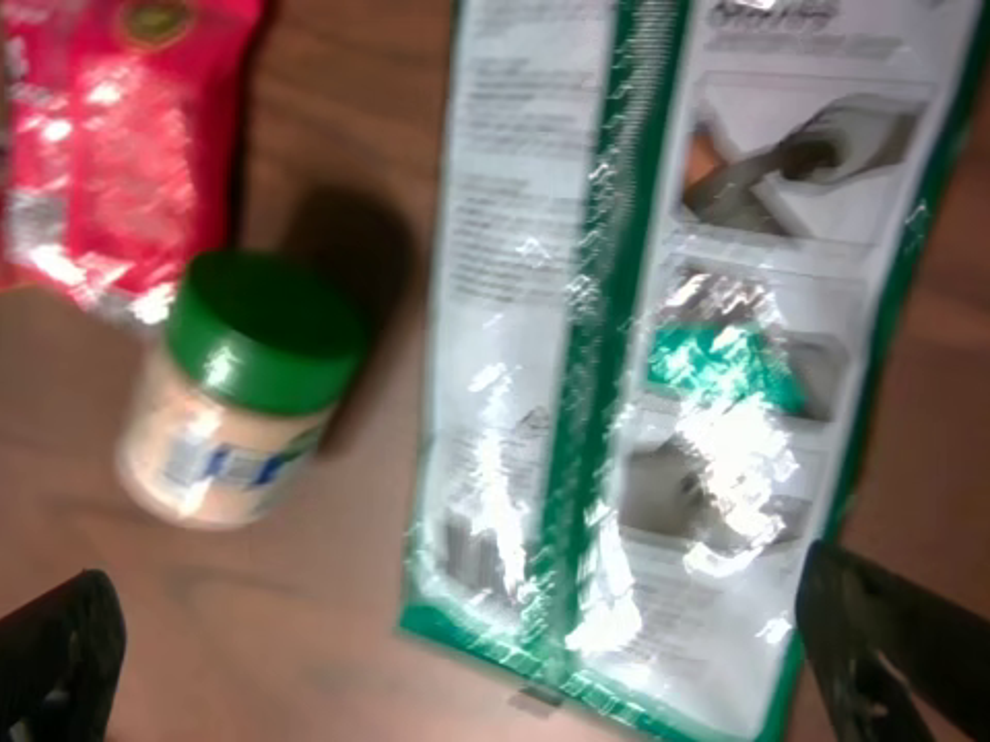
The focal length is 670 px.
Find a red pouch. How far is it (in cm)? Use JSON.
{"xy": [126, 124], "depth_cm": 24.2}
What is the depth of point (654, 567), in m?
0.21
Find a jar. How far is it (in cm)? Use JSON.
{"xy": [254, 357], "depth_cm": 20.6}
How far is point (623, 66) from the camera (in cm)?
17.8
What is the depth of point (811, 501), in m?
0.19
